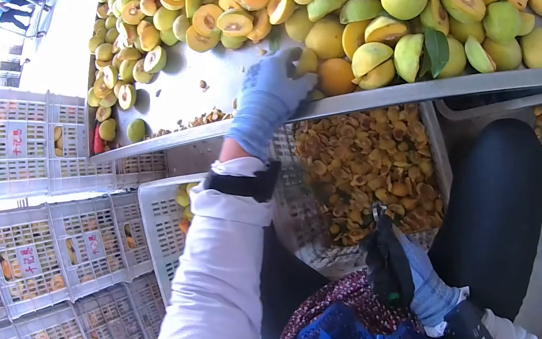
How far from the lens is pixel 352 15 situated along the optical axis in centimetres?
29.8

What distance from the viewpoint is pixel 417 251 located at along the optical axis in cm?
30.7

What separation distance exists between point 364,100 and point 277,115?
109mm

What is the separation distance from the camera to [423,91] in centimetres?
28.8

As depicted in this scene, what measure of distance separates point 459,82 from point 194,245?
14.09 inches

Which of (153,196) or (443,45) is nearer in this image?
(443,45)

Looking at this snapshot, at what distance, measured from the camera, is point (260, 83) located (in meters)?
0.318

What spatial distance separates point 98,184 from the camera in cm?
88.9

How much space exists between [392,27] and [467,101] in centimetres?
40.7

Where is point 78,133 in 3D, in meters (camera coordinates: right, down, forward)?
(-0.661, -0.114, 0.791)

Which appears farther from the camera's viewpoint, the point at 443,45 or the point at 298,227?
the point at 298,227

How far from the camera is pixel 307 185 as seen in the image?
2.339 ft

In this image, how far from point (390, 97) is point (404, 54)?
0.056m

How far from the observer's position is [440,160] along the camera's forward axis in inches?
16.42

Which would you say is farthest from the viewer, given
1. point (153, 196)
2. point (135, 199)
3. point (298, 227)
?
point (135, 199)

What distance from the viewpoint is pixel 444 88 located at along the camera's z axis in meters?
0.276

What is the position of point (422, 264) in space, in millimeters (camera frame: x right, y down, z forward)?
(184, 120, 296)

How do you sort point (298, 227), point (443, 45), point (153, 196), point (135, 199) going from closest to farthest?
point (443, 45)
point (298, 227)
point (153, 196)
point (135, 199)

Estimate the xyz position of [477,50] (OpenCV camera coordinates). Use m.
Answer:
(0.236, -0.137, 0.238)

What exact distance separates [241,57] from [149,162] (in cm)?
79.3

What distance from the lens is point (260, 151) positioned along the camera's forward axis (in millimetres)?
311

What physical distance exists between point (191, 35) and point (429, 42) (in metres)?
0.395
